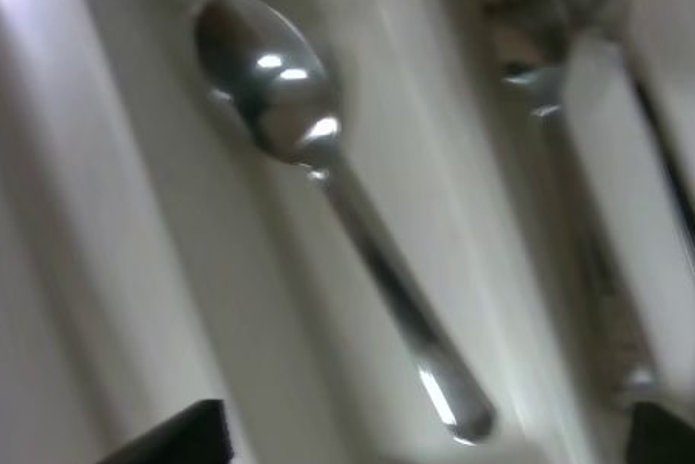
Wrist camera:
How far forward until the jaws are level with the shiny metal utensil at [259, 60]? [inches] about 5 in
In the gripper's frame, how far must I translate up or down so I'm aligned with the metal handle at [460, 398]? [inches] 3 in down
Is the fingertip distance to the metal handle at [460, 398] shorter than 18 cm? yep
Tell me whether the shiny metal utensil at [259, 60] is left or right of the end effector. left
